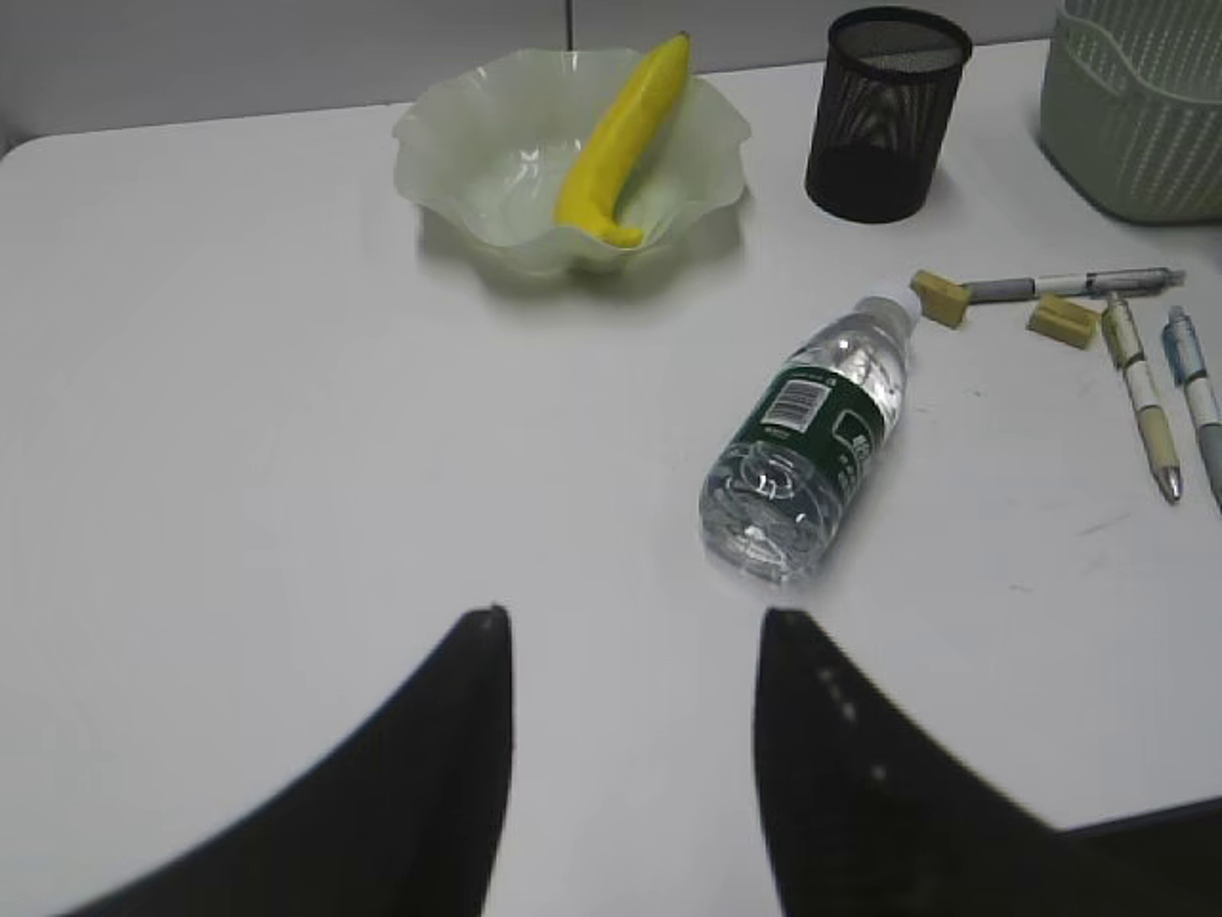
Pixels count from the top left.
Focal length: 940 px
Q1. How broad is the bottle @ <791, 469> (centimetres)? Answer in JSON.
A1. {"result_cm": 5.4}

